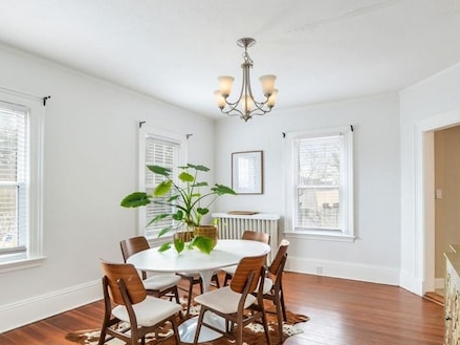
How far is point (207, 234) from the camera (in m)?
2.775
